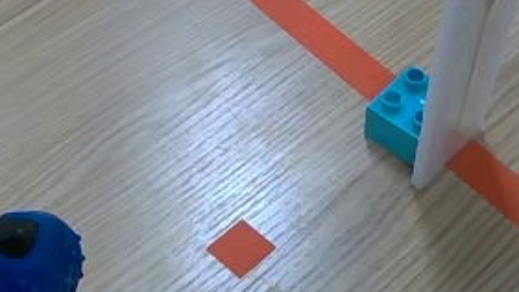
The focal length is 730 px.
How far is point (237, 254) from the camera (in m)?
0.290
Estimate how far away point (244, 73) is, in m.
0.337
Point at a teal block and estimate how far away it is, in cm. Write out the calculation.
Pixel: (401, 111)
Opposite edges: (388, 152), (402, 72)
Apparent span = √((402 − 388)² + (152 − 72)²) = 81 px
Physical span ≈ 3.5 cm
Depth = focal length × physical span ÷ apparent span = 730 × 3.5 ÷ 81 = 31.5 cm
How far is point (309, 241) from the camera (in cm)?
29.4
